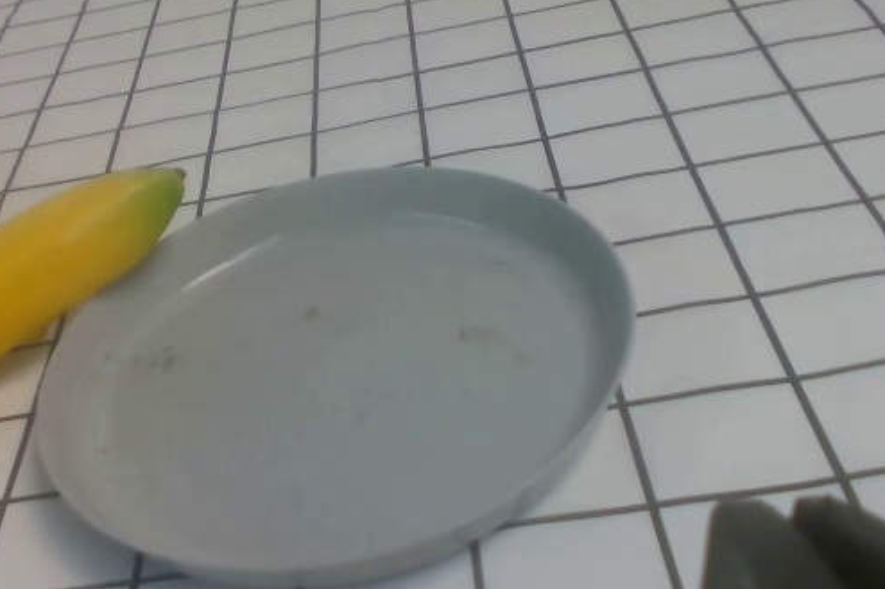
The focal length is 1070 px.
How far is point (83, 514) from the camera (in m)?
0.29
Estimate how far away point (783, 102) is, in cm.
41.5
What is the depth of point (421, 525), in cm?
28.6
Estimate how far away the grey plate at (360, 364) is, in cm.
31.4
